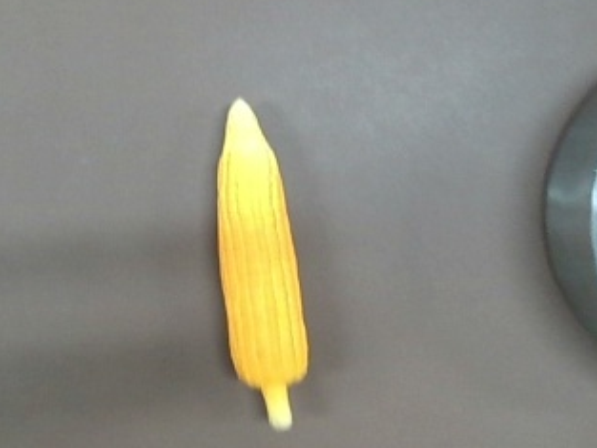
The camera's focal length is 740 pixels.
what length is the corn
21.2 centimetres
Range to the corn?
45.3 centimetres
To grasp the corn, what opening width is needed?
4.7 centimetres
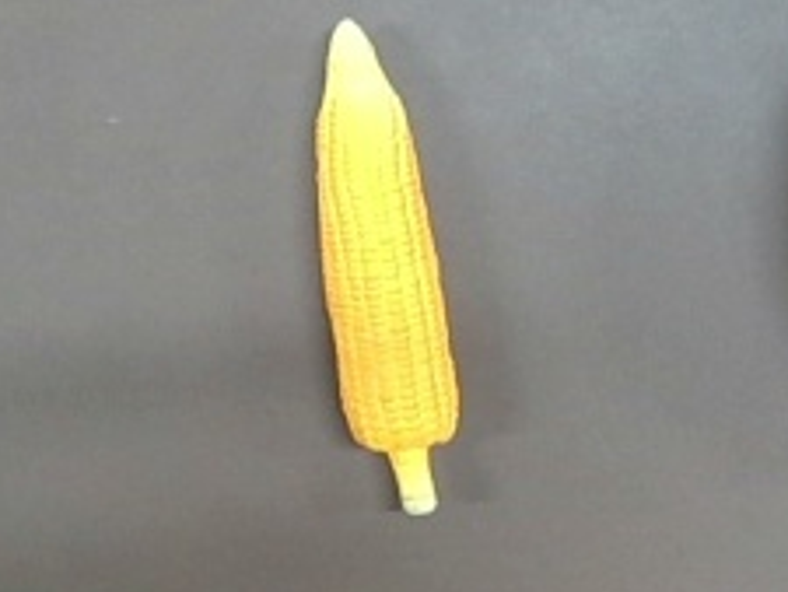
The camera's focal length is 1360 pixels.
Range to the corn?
55.6 centimetres
